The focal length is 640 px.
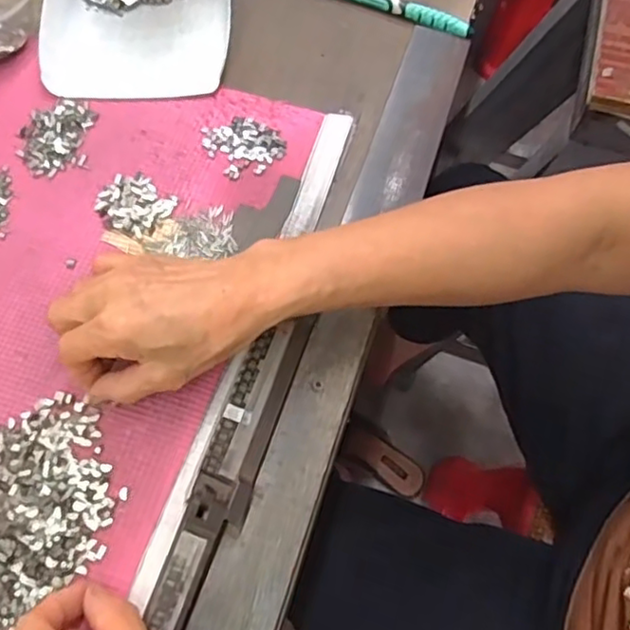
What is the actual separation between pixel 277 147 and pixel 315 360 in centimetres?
16.1

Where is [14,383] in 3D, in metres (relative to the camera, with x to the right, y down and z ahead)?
(-0.188, 0.040, 0.402)

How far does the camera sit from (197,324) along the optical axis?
34.3 cm

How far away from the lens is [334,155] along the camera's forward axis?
18.38 inches

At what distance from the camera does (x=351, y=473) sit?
42.31 inches

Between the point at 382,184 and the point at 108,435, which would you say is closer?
the point at 108,435

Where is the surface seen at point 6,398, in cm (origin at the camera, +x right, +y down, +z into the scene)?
(-19.2, 4.9, 39.8)

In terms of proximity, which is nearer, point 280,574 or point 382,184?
point 280,574

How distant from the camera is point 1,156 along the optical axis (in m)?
0.459

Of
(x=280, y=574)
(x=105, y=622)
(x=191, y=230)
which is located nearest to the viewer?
(x=105, y=622)

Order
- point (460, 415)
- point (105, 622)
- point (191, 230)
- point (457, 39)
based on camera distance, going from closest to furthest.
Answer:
point (105, 622) → point (191, 230) → point (457, 39) → point (460, 415)

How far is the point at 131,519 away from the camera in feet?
1.231

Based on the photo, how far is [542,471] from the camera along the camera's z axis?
24.28 inches

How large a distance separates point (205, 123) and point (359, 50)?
153 mm

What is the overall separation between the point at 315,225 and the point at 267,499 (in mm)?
182

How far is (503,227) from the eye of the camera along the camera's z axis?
368 millimetres

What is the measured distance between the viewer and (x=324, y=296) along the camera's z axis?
35.6cm

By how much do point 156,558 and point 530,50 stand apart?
31.20 inches

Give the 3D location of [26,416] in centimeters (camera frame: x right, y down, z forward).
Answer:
(-17.5, 5.8, 39.0)

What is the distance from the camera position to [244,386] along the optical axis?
1.293ft

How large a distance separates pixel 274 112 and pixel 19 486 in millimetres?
306

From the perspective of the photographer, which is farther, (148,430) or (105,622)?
(148,430)

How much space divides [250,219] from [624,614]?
0.328 meters
